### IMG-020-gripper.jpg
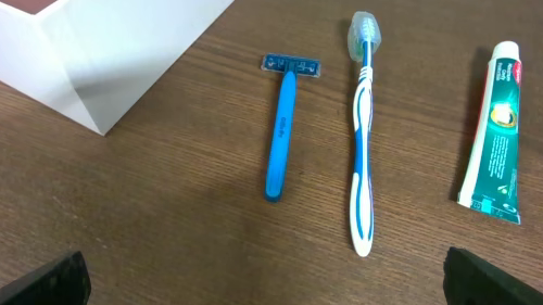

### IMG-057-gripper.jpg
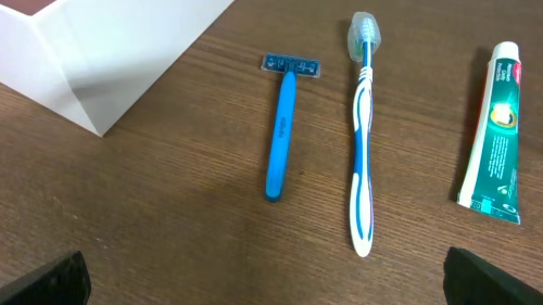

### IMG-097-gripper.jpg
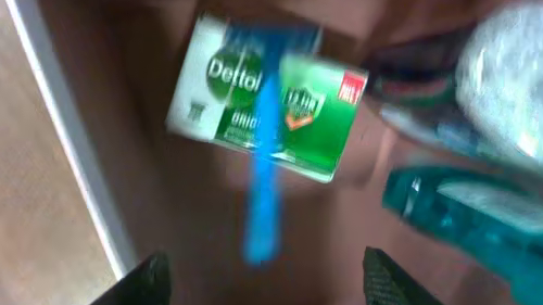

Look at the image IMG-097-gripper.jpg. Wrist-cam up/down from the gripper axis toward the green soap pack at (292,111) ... up
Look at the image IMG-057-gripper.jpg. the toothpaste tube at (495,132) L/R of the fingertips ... right
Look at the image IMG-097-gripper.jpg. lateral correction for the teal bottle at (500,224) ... 82 mm right
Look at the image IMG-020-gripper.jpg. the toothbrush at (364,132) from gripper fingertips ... 155 mm
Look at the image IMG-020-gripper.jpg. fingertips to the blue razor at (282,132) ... 133 mm
